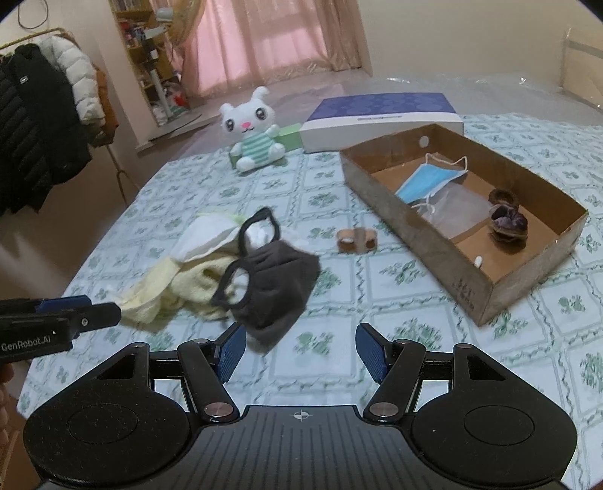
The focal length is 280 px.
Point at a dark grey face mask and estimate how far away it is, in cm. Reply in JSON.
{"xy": [283, 274], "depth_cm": 27.6}
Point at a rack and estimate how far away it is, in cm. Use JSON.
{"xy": [120, 170], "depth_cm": 139.0}
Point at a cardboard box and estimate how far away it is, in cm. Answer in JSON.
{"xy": [377, 166], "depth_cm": 47.2}
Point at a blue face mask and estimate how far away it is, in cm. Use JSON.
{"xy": [428, 179], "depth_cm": 41.9}
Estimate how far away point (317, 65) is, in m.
1.711
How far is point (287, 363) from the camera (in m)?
0.266
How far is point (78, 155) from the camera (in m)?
0.760
